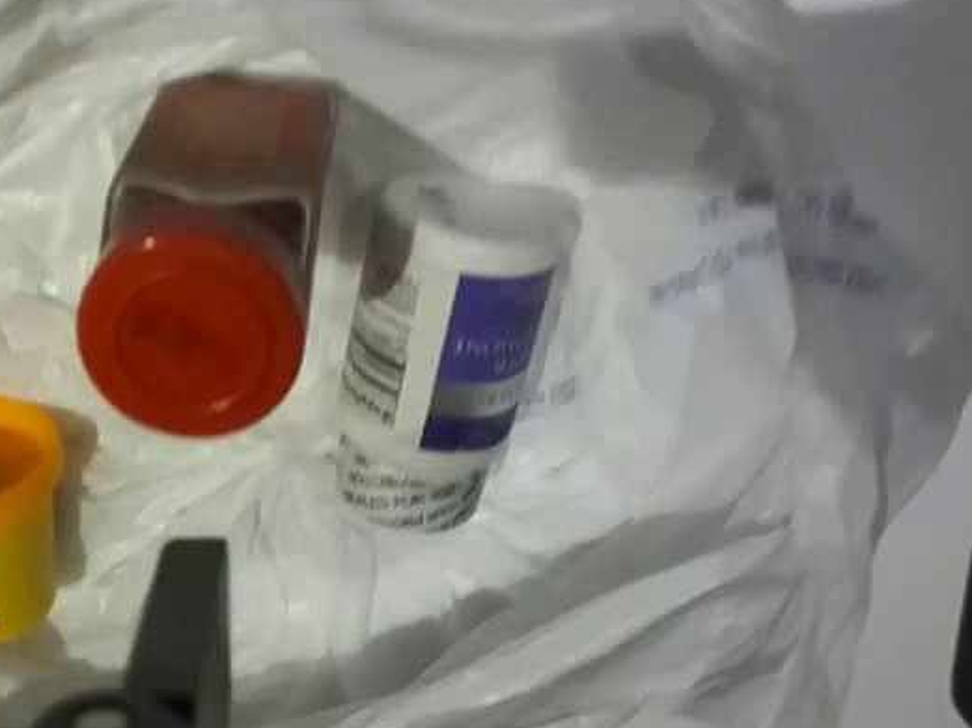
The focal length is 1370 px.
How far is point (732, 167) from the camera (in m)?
0.327
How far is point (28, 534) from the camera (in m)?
0.370
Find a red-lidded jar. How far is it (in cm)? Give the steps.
Location: (198, 290)
Opposite edges: (102, 241), (310, 268)
Size in pixels = √((310 − 102)² + (268 − 241)²) = 210 px
Actual size ≈ 4.0 cm
Depth = focal length × actual size / size in pixels = 1370 × 4.0 / 210 = 26.1 cm
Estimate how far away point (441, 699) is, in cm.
37.2
